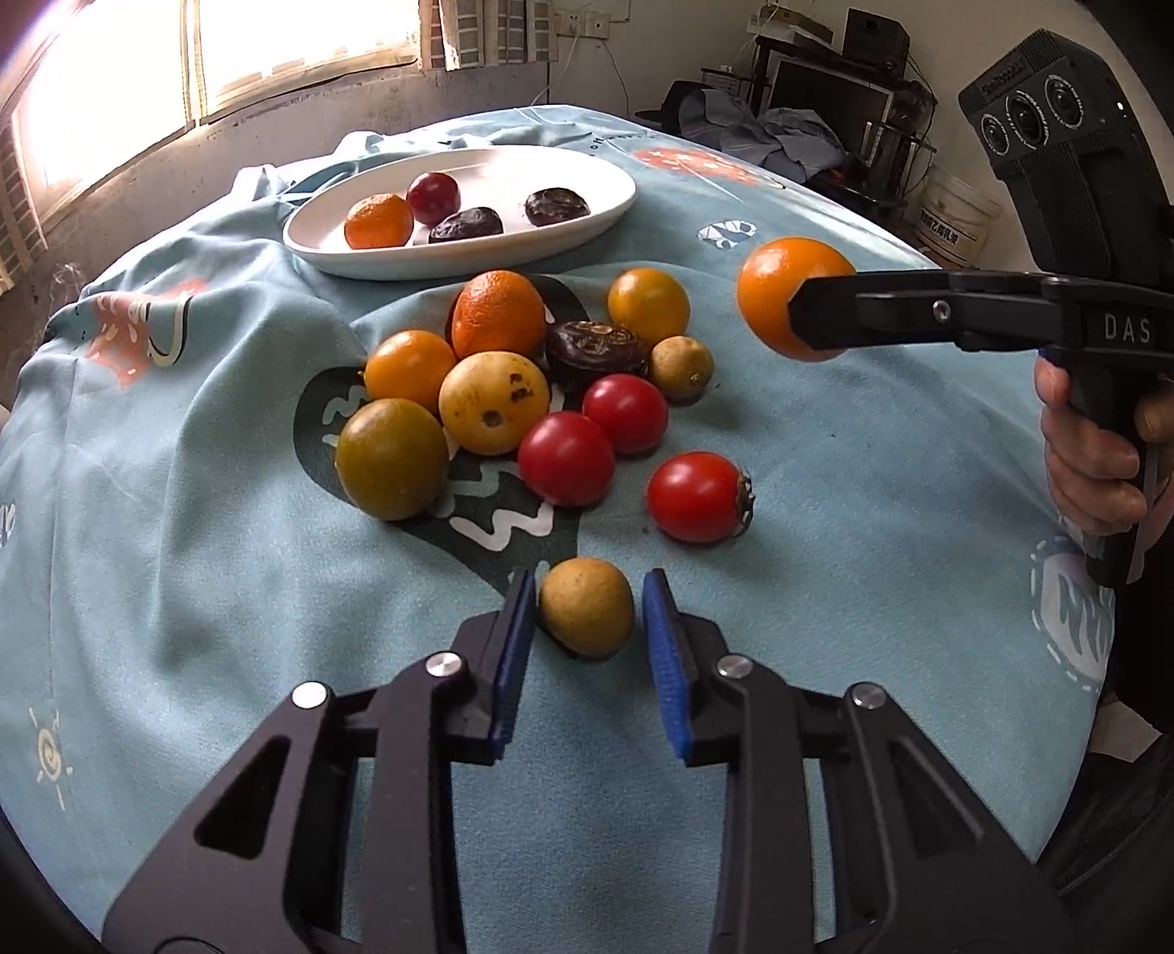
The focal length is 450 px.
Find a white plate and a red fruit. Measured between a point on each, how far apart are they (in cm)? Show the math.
White plate: at (499, 177), depth ≈ 34.7 cm
Red fruit: at (625, 405), depth ≈ 15.3 cm
Gap in the image plane ≈ 26.1 cm
Depth gap = 34.7 − 15.3 = 19.4 cm
Straight-line distance = √(gap in the image plane² + depth gap²) = √(26.1² + 19.4²) = 32.5 cm
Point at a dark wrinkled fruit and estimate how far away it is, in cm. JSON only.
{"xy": [475, 223], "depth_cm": 22.0}
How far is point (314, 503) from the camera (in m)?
0.143
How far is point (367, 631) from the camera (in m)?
0.117
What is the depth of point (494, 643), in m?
0.086
